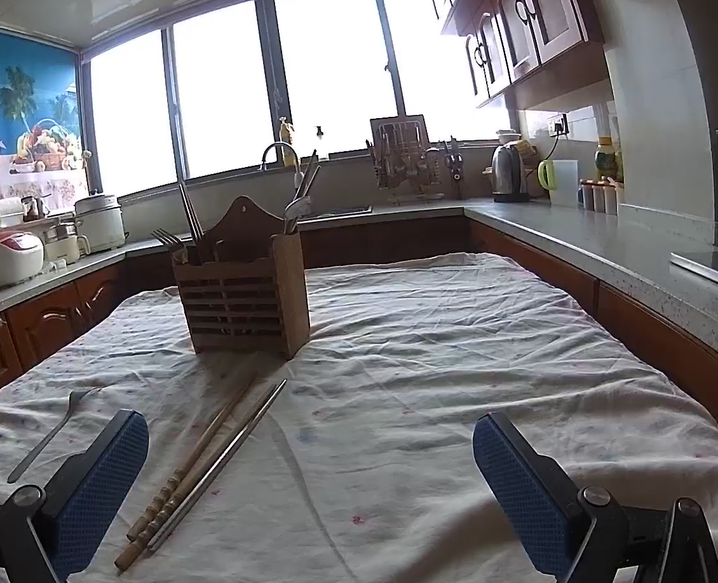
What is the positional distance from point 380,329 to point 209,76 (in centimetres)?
221.9

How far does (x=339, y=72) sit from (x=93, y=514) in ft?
7.55

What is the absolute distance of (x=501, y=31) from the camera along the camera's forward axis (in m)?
1.20

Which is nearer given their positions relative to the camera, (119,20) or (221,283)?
(221,283)

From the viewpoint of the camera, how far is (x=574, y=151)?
1.41 metres

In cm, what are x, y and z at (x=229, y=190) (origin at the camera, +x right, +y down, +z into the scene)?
(-69.7, -55.4, 200.2)

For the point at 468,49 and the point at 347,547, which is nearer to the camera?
the point at 347,547

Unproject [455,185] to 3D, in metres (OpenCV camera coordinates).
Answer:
(0.462, -0.495, 1.757)

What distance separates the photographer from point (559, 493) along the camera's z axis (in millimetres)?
70

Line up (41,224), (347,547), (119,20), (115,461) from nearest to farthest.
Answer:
(115,461), (347,547), (41,224), (119,20)

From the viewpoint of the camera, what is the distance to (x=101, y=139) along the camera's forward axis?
207.3 centimetres

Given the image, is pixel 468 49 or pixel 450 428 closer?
pixel 450 428

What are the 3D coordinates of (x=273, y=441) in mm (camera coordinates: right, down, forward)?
(-64, 117, 284)

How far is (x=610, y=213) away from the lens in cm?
92.2

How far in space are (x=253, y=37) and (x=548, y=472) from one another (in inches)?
98.19

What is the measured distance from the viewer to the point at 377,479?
23.4 centimetres

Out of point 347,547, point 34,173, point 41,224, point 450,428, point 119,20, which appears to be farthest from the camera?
point 119,20

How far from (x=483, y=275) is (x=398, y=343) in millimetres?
287

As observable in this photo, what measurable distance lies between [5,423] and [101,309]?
1214 mm

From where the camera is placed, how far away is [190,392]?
0.36 meters

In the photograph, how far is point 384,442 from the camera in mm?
272

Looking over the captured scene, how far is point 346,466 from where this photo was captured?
9.81 inches

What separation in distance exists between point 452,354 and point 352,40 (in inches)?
84.07
